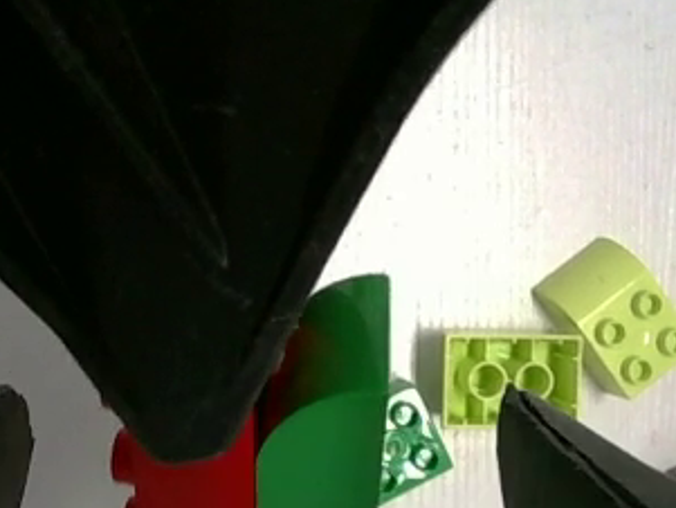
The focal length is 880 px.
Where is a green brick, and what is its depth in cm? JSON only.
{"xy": [416, 455], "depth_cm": 29.1}
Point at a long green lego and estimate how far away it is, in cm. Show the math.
Position in the image: (322, 455)
Edges: (270, 431), (382, 442)
Size in pixels = sqrt((382 - 270)**2 + (442 - 431)**2) = 113 px
True size ~ 1.7 cm
Depth = focal length * true size / size in pixels = 880 * 1.7 / 113 = 13.2 cm
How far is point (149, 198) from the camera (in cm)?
9.8
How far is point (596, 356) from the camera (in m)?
0.302
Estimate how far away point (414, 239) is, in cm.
31.0
